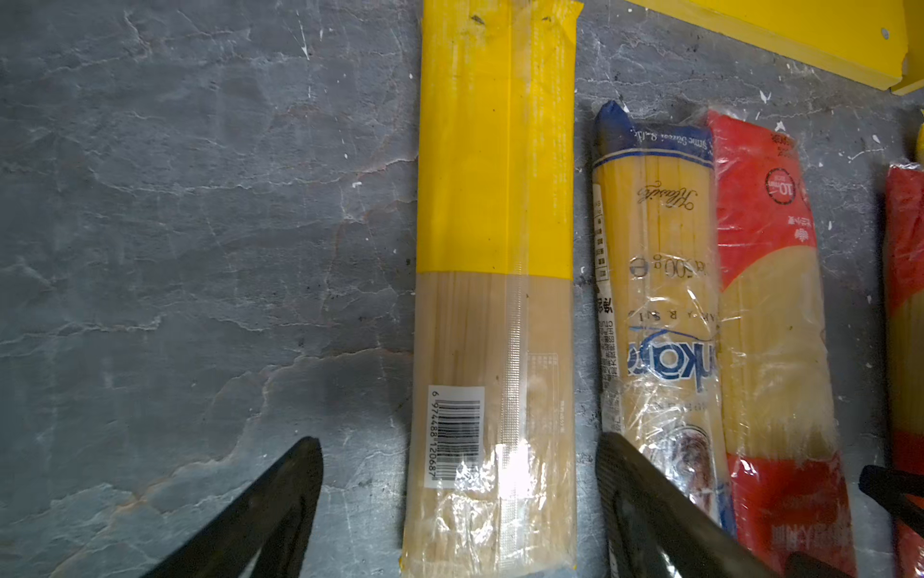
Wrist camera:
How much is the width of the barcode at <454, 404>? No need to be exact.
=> 2 centimetres
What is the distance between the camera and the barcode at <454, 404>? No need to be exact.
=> 14 centimetres
